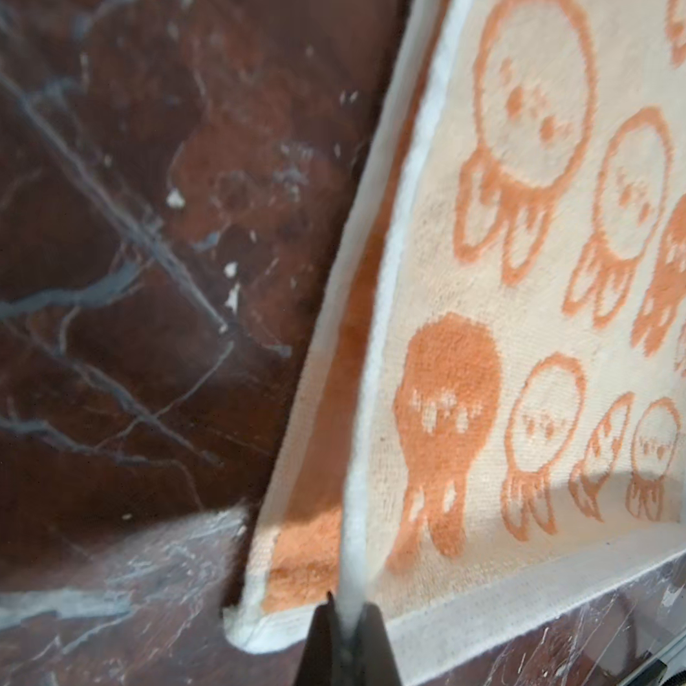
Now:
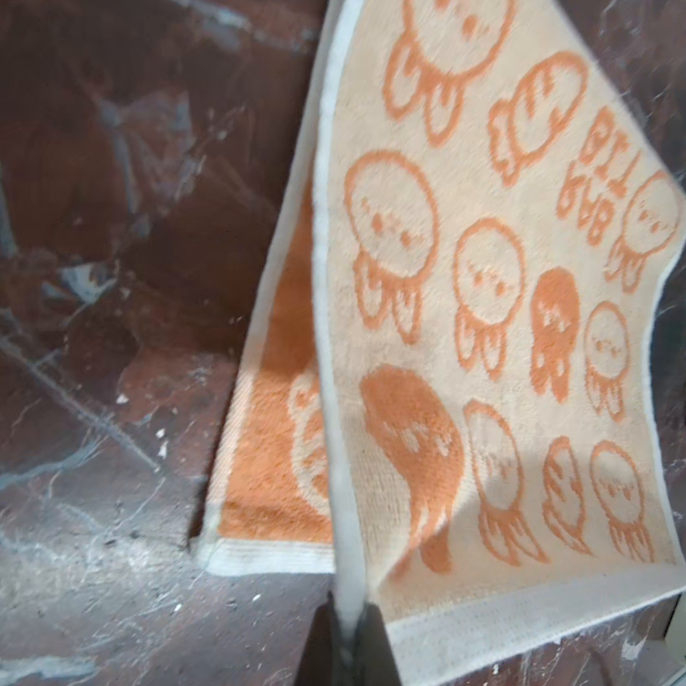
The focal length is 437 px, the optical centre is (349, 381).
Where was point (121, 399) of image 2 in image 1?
[175, 199]
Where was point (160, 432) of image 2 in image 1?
[230, 269]
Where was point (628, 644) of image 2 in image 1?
[668, 591]
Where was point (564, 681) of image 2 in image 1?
[611, 626]
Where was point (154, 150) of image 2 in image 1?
out of view
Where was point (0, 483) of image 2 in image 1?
out of view
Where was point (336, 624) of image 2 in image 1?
on the gripper
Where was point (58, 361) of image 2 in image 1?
[71, 102]
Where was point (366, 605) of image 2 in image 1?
on the gripper
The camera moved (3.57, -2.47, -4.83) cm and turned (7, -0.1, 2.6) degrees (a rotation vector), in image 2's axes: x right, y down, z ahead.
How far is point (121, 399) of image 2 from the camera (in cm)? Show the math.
In image 1: (175, 199)
Lens distortion: small, but non-square pixels can throw off triangulation
Depth by eye ≈ 13.2 cm
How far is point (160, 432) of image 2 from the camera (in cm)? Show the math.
In image 1: (230, 269)
Lens distortion: small, but non-square pixels can throw off triangulation
Depth by eye ≈ 14.0 cm
